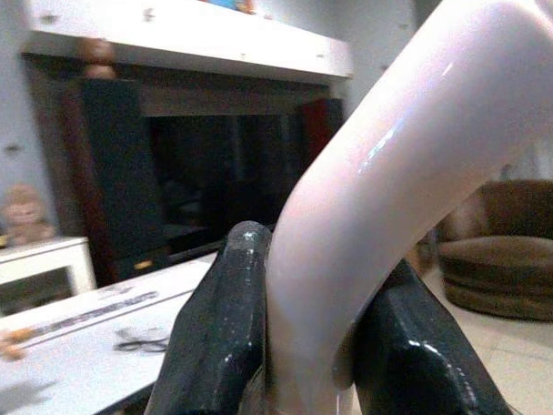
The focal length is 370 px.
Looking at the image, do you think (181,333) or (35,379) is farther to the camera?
(35,379)

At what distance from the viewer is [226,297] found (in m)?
0.06

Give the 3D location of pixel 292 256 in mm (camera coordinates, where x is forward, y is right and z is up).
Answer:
(63, 3, -8)

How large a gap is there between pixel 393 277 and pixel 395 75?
35 millimetres

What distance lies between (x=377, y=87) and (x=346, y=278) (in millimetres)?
32

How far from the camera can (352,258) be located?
0.06m

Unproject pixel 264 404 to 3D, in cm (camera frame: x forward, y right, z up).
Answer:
(6.8, -0.2, -3.6)

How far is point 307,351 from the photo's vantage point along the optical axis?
6.7cm

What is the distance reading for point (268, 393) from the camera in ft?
0.24

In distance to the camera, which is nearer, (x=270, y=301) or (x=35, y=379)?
(x=270, y=301)

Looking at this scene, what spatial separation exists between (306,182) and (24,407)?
2.391ft

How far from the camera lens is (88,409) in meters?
0.56

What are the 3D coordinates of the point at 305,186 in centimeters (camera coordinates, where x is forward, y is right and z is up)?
(6.4, 0.5, 0.4)

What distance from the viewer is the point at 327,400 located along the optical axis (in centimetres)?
7.1

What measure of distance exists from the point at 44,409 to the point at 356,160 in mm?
712

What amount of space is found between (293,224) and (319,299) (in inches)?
0.53

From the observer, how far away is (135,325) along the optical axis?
2.730 feet

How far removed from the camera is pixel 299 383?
69 millimetres

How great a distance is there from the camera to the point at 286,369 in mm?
68
